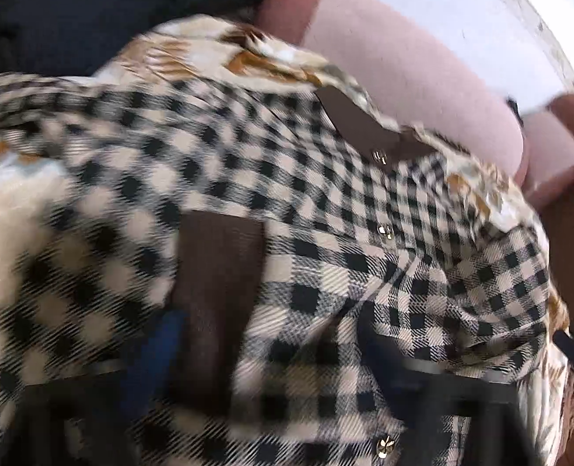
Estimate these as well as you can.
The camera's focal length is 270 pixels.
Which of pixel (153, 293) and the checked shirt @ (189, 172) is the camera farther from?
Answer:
That would be the checked shirt @ (189, 172).
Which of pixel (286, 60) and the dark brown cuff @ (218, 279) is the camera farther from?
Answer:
That would be pixel (286, 60).
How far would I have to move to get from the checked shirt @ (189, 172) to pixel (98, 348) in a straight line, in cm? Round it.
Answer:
Around 10cm, point to point.
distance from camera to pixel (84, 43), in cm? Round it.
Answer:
Roughly 18cm from the viewpoint.
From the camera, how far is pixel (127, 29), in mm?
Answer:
The depth is 222mm.
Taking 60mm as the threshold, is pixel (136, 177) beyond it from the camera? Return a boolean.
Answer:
True
